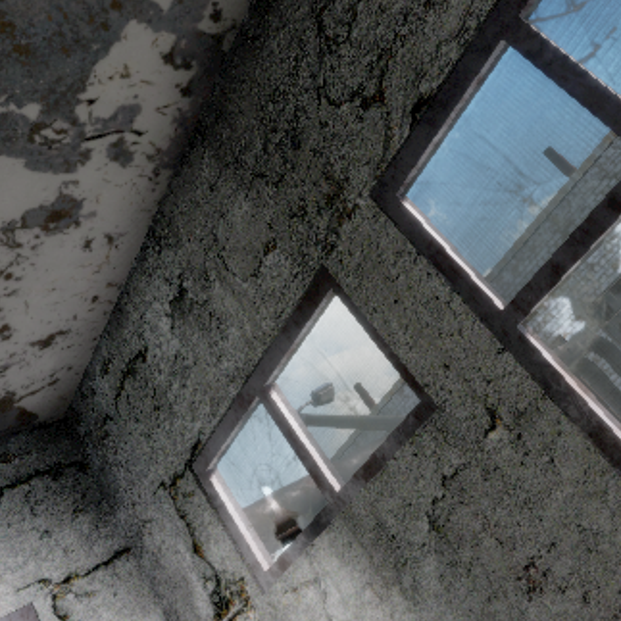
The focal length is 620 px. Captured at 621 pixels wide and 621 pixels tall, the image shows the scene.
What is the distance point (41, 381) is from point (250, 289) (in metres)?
3.11

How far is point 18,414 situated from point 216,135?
13.2 feet

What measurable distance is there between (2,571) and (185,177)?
415cm

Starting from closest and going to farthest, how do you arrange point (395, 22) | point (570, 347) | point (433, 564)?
point (395, 22) < point (433, 564) < point (570, 347)

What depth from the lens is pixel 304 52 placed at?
430 centimetres

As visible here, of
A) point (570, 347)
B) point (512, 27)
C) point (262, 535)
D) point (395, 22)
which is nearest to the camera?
point (512, 27)

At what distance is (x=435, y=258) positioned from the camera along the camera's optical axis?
384 cm

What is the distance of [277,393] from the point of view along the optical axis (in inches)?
205

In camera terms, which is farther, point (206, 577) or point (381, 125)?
point (206, 577)

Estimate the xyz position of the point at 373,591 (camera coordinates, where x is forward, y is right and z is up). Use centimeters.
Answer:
(461, 50, -202)

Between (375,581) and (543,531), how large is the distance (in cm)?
150

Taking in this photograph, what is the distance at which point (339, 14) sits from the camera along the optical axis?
13.2 feet

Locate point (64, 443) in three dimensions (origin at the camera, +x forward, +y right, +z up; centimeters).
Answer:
(760, -274, -148)

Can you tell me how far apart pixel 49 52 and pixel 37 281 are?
2.24 metres

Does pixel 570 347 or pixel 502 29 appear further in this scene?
pixel 570 347

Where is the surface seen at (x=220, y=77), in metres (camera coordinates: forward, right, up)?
(4.97, -0.70, 1.89)

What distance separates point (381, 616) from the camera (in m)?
4.59

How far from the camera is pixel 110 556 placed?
6.96m

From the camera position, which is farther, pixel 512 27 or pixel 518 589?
pixel 518 589

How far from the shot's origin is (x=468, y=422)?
150 inches

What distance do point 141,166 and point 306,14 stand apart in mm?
1954

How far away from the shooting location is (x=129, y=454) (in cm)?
682

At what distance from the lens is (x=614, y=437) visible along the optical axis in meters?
3.20
